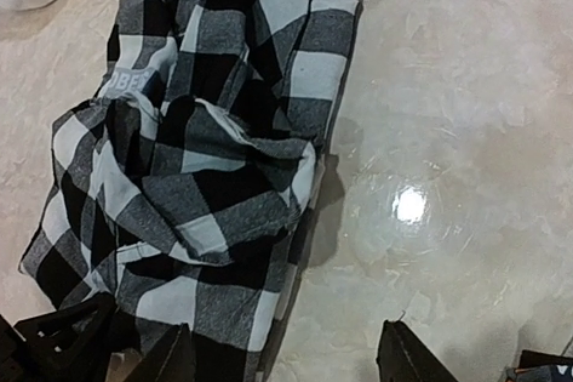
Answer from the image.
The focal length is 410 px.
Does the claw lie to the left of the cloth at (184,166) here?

No

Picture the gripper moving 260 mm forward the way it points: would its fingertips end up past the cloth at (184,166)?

Yes

